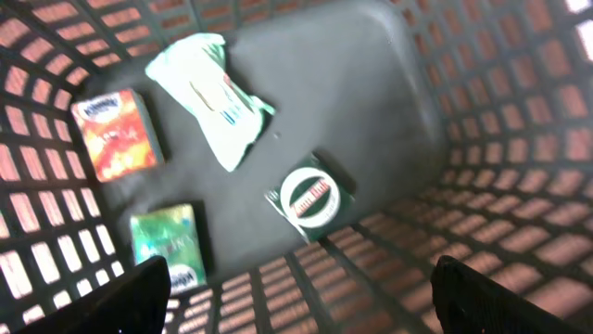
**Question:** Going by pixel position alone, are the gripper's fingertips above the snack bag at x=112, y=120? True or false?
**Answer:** False

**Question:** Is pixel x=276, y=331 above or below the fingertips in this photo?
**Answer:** Below

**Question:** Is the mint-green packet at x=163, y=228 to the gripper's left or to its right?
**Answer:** left

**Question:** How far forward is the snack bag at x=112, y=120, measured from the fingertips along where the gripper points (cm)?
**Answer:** 18.3

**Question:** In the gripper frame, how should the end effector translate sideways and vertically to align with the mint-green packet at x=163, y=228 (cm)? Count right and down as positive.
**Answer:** (-11.7, 8.9)

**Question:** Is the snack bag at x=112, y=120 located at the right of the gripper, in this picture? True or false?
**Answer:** False

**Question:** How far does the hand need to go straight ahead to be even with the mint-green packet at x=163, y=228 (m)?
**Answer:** 0.138

